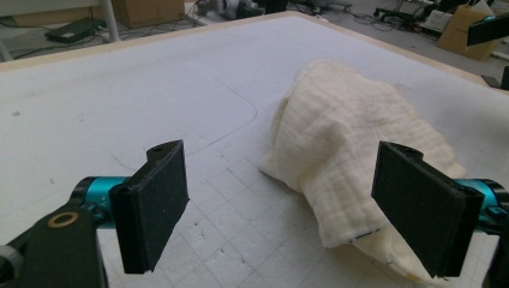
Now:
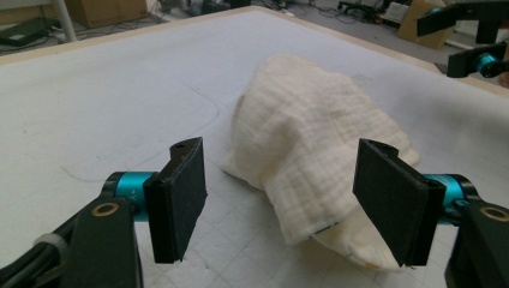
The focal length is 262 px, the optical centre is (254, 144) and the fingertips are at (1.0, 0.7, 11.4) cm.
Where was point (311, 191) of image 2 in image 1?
[353, 196]
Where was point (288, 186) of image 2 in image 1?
[330, 189]
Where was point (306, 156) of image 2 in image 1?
[350, 161]
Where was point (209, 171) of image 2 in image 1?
[246, 170]
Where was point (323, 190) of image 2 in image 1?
[366, 195]
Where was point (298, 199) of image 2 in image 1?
[339, 203]
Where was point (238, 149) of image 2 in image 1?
[280, 150]
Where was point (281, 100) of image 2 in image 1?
[326, 105]
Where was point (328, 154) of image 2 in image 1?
[370, 160]
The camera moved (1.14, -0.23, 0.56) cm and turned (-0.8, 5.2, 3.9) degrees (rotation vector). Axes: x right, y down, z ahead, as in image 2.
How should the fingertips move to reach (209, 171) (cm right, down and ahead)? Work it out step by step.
In image 1: (246, 170)
Lens distortion: small
Without the rotation = (246, 170) rotated by (0.8, -5.2, -3.9) degrees = (224, 168)
Shift in x = 224 - 209 = 15 px
Pixels from centre = 224 - 254 = -30 px
Depth = (focal length · move right - pixels from centre · move ahead) / shift = (262 · 1.14 - (-30) · 0.56) / 15 = (298.68 - (-16.8)) / 15 = 315.48 / 15 = 21.0 cm
Right of the camera = (x - centre x) · depth / focal length = (209 - 254) · 21.0 / 262 = -3.6 cm
Down from the camera = (y - centre y) · depth / focal length = (171 - 144) · 21.0 / 262 = 2.2 cm
From the fingertips = (right, down, depth) - fingertips = (-3.6, 2.2, 21.0) - (1.0, 0.7, 11.4) = (-4.6, 1.5, 9.6) cm
Would the fingertips close on that exact spot? no
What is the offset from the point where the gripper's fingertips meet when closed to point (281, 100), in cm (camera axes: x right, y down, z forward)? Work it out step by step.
In image 1: (326, 105)
Lens distortion: small
Without the rotation = (326, 105) rotated by (0.8, -5.2, -3.9) degrees = (298, 98)
Shift in x = 298 - 281 = 17 px
Pixels from centre = 298 - 254 = 44 px
Depth = (focal length · move right - pixels from centre · move ahead) / shift = (262 · 1.14 - 44 · 0.56) / 17 = (298.68 - 24.64) / 17 = 274.04 / 17 = 16.1 cm
Right of the camera = (x - centre x) · depth / focal length = (281 - 254) · 16.1 / 262 = 1.7 cm
Down from the camera = (y - centre y) · depth / focal length = (100 - 144) · 16.1 / 262 = -2.7 cm
From the fingertips = (right, down, depth) - fingertips = (1.7, -2.7, 16.1) - (1.0, 0.7, 11.4) = (0.7, -3.4, 4.7) cm
Would the fingertips close on that exact spot? no
